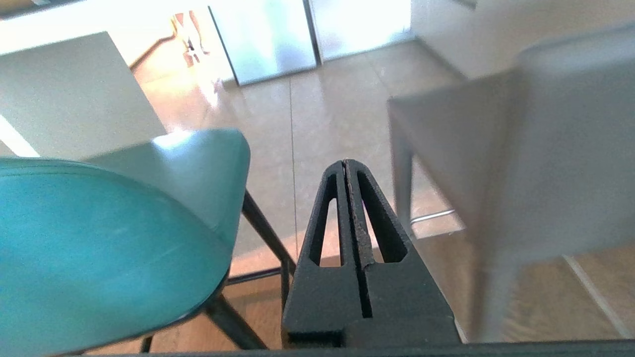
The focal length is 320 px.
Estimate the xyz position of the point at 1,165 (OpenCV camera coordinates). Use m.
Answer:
(-0.202, -0.009, 0.200)

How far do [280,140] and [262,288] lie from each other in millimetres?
881

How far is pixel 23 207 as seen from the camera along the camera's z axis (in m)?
0.214

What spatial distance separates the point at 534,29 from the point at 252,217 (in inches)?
43.74

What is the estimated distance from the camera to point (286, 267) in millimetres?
882

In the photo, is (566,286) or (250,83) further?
(250,83)

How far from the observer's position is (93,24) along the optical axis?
1.905 feet

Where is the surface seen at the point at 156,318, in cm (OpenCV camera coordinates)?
(-19.1, 16.2, 36.9)

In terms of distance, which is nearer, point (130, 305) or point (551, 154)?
point (551, 154)

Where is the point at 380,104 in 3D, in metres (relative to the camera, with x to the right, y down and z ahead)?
(0.344, -0.420, 1.793)

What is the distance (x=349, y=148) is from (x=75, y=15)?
1.153 meters

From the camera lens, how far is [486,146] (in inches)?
18.73

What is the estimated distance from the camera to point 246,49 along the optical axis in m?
2.259

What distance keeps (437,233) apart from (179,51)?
11.917ft

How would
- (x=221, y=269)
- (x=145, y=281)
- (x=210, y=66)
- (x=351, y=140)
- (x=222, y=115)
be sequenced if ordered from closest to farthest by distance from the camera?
1. (x=145, y=281)
2. (x=221, y=269)
3. (x=351, y=140)
4. (x=222, y=115)
5. (x=210, y=66)

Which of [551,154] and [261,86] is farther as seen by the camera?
[261,86]

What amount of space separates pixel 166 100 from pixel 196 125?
65.5cm

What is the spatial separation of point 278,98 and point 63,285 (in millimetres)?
1958

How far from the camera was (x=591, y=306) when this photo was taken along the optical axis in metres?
0.804

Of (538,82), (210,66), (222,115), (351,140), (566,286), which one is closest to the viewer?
(538,82)

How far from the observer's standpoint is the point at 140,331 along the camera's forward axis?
37.8 cm

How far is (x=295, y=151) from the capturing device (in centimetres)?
162.8

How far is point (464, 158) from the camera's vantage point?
47.0cm
